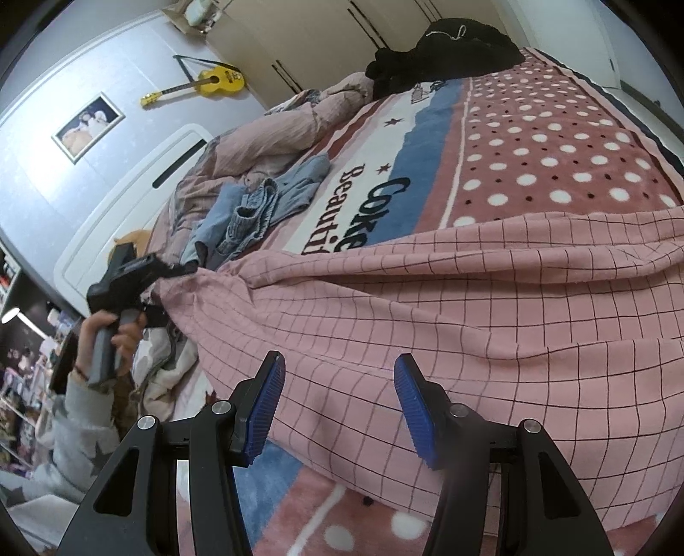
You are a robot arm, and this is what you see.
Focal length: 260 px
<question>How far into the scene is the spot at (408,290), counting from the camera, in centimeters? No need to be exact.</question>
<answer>Estimated at 18 cm.</answer>
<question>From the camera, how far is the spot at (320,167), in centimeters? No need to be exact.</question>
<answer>It's roughly 47 cm from the lens.</answer>
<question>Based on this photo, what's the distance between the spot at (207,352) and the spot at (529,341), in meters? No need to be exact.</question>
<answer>Straight line: 0.27 m.</answer>
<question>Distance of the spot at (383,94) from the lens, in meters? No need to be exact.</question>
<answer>Maybe 0.79 m.</answer>
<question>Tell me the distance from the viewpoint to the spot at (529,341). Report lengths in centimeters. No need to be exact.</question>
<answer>Depth: 11 cm.</answer>
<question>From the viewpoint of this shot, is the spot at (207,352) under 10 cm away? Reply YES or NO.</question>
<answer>NO.</answer>
